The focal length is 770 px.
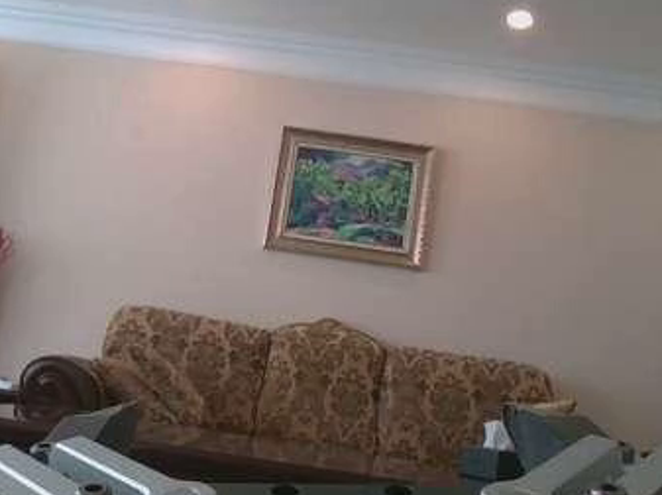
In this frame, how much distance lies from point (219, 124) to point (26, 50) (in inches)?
43.43

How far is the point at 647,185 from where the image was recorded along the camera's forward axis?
3.89 metres

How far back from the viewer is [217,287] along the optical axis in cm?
371.4

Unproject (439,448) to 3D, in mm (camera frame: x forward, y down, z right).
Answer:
(3197, 829, 440)

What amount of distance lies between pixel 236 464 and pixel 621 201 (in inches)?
113.22

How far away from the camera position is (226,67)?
3932 millimetres

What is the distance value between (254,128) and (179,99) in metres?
0.42

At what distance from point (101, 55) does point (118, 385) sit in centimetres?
191.5

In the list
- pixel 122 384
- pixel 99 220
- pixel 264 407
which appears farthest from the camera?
pixel 99 220

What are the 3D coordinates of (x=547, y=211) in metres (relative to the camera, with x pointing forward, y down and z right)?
(3.845, -0.180, 1.057)

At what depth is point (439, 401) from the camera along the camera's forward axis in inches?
130.43

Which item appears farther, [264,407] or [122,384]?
[264,407]

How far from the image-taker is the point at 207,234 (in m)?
3.76

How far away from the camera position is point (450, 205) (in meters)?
3.83

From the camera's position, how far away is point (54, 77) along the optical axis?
12.753 feet

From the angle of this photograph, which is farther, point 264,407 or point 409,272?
point 409,272

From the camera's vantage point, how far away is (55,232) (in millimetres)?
3733

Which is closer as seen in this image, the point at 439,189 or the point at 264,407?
the point at 264,407

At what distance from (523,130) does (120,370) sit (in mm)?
2307

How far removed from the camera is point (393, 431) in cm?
327.9

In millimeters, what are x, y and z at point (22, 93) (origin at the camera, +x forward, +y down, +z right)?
(3864, -799, -1595)

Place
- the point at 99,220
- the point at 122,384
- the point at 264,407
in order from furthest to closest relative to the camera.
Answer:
the point at 99,220
the point at 264,407
the point at 122,384

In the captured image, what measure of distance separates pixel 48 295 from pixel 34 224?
36.6cm
